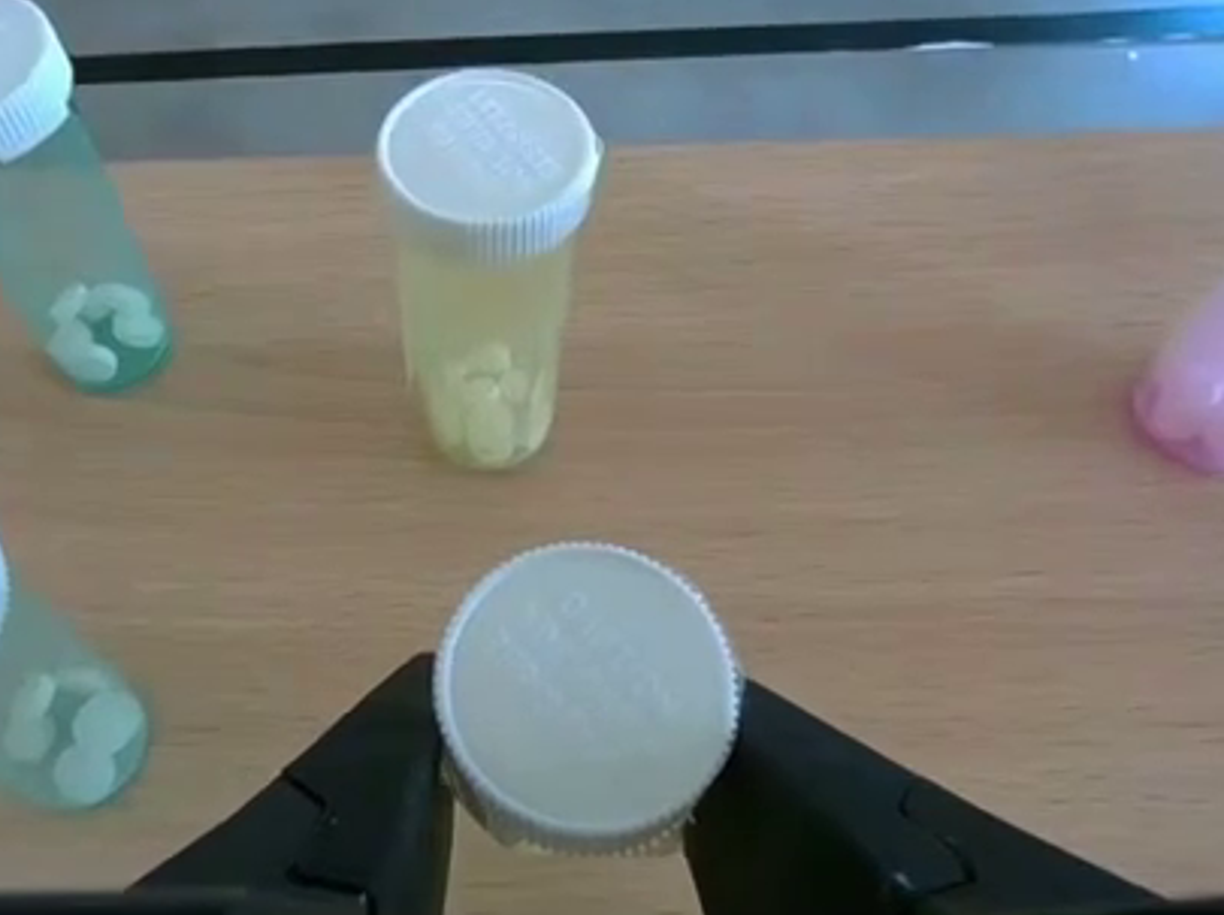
width (the white cap near x=494, y=810) (millimetres) = 28
nearer of the shelf near x=947, y=382 and the white cap near x=494, y=810 = white cap
the white cap near x=494, y=810 / the shelf near x=947, y=382 distance (millimetres) = 131
